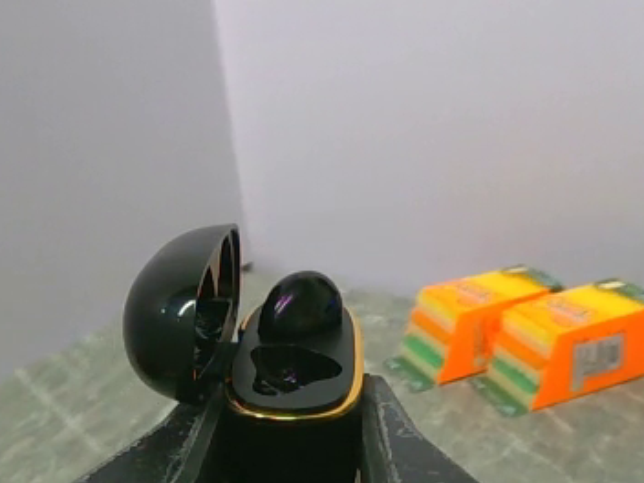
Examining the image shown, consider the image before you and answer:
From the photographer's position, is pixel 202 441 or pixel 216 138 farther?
pixel 216 138

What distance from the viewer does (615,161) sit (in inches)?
27.88

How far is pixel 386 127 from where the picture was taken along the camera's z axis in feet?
2.781

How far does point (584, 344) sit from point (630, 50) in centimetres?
28.3

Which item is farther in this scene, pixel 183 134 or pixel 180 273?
pixel 183 134

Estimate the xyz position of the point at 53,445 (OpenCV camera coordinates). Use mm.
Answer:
(-238, 181, 625)

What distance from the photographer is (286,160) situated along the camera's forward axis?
95.1 centimetres

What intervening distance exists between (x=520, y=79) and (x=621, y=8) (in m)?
0.114

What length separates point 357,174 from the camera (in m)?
0.893

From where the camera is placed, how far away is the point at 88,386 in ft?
2.383

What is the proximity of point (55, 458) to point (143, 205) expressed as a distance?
1.223 feet

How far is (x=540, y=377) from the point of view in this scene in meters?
0.582

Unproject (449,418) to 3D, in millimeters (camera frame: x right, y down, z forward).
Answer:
(108, 149, 594)

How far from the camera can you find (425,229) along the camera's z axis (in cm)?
86.1

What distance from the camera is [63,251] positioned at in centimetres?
81.4

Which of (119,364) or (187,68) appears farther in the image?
(187,68)

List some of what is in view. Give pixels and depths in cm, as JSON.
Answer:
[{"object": "case", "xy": [295, 465], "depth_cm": 11.4}, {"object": "lid", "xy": [185, 304], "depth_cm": 11.0}]

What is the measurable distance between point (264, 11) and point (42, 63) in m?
0.273
